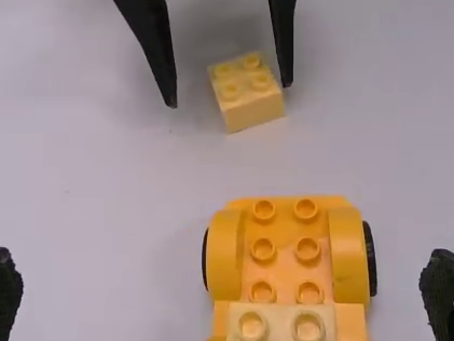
### Which of the pale yellow block at pixel (246, 87) or the yellow car has the larger y coordinate if y increases upward in the image?
the pale yellow block

### Reading the photo row by row from the bottom, which of the pale yellow block at pixel (246, 87) or the yellow car would you reach first?
the yellow car

